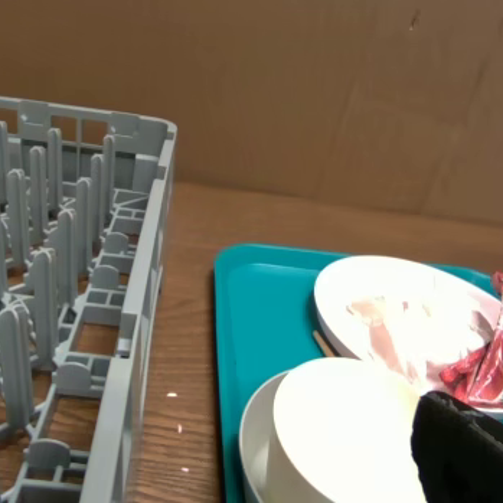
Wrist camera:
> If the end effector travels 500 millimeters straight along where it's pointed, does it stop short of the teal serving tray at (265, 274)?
No
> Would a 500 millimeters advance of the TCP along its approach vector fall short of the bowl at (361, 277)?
No
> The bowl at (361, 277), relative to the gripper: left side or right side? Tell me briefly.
Right.
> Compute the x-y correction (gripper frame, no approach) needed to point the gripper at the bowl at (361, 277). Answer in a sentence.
The in-plane displacement from the gripper axis to the bowl at (361, 277) amounts to 157 millimeters to the right and 146 millimeters down.
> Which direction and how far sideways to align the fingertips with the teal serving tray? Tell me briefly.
Something like 71 millimeters to the right.
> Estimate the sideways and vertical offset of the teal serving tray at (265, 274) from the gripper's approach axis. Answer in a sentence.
It's 71 millimeters to the right and 151 millimeters down in the gripper's frame.
